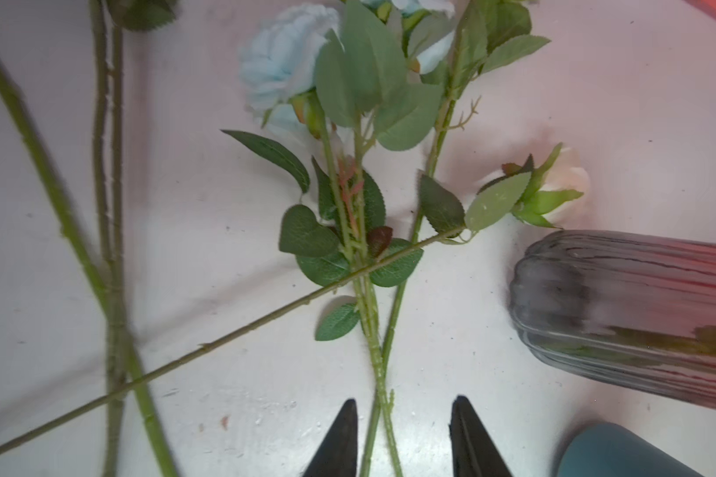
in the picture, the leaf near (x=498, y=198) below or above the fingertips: above
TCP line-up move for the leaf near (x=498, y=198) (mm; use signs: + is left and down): [-61, -31]
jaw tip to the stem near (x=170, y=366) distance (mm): 150
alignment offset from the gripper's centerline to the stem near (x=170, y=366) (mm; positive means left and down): [132, 43]
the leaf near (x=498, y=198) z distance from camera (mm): 186
